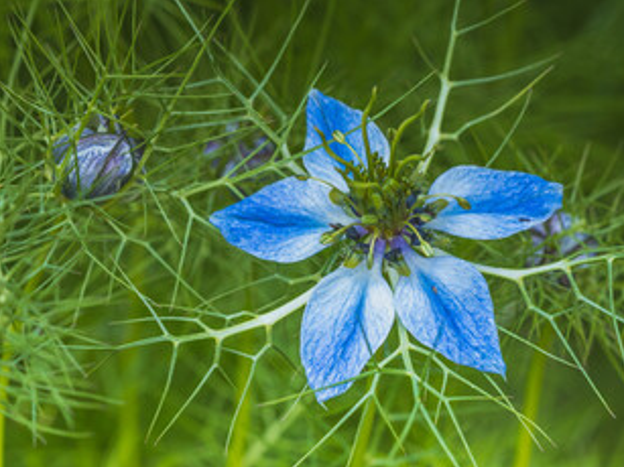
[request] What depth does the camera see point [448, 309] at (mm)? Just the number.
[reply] 191
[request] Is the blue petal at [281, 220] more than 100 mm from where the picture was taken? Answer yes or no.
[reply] Yes.
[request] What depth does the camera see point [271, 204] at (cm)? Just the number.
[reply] 19.3
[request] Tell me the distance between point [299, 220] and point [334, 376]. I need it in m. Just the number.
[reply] 0.020
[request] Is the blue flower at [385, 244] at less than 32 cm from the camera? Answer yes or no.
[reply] Yes.
